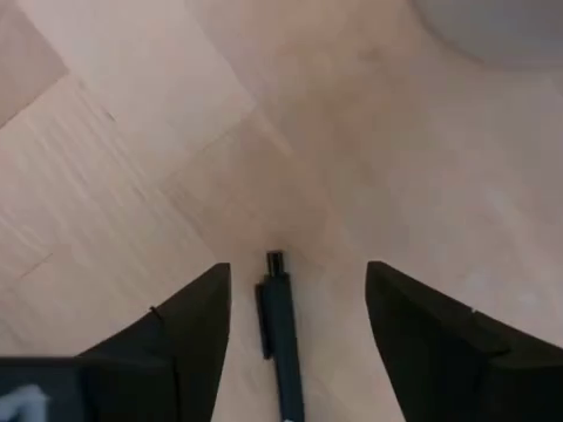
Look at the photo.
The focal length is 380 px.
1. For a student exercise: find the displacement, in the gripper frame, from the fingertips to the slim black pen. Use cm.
0.2 cm to the left; 3.9 cm down; 2.0 cm forward
